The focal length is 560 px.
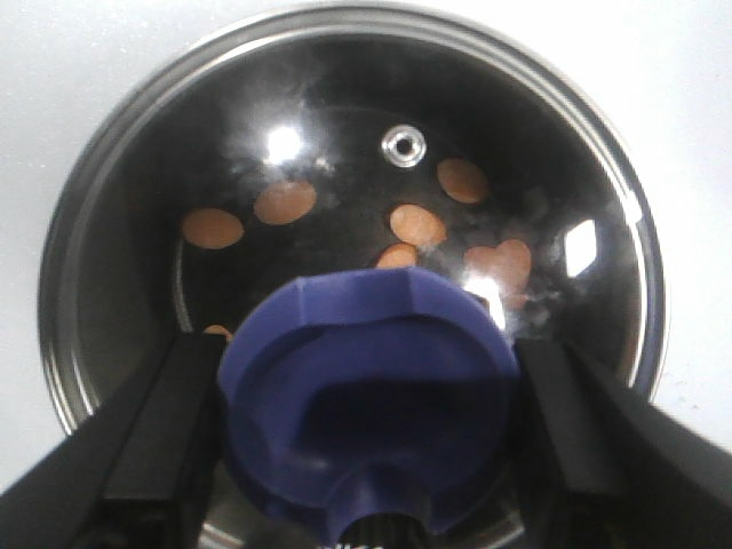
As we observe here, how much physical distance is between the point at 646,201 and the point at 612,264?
0.067ft

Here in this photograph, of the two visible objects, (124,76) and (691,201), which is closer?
(124,76)

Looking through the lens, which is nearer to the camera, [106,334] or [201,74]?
[201,74]

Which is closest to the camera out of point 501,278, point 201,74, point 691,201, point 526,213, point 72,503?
point 72,503

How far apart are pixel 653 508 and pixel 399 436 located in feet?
0.136

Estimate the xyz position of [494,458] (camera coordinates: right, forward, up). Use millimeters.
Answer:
(23, 102, -38)

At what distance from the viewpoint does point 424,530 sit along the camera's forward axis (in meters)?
0.091

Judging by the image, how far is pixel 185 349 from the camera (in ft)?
0.333

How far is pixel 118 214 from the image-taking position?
0.164 m

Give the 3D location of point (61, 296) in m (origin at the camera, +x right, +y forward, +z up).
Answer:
(-0.082, 0.151, -0.013)

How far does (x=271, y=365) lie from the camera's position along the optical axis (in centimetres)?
9.7

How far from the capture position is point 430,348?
9.7 centimetres

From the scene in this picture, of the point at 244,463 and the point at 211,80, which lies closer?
the point at 244,463

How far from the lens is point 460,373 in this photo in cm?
9.9

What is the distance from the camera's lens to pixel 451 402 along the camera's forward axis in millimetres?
100

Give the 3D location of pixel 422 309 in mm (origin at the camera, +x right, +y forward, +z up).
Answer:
(9, 92, -10)

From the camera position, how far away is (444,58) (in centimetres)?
15.4

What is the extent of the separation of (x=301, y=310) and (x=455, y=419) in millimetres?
35

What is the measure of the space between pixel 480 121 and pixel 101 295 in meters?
0.127

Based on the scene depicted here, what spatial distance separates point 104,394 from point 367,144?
0.433 ft

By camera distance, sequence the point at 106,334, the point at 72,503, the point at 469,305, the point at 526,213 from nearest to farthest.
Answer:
the point at 72,503
the point at 469,305
the point at 106,334
the point at 526,213

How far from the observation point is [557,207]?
0.188m
